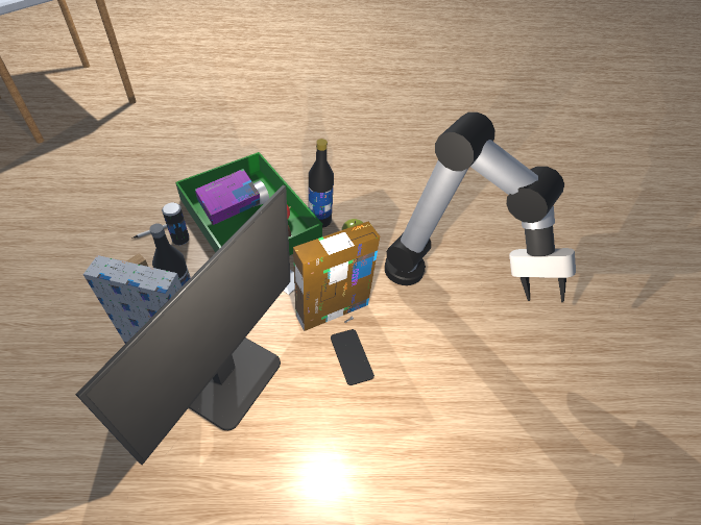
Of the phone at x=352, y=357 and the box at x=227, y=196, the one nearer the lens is the phone.
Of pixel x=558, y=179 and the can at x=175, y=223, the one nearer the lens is pixel x=558, y=179.
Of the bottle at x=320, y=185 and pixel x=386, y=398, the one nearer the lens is pixel x=386, y=398.
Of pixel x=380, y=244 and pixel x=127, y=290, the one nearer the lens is pixel x=127, y=290.
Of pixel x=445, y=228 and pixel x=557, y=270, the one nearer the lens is pixel x=557, y=270.
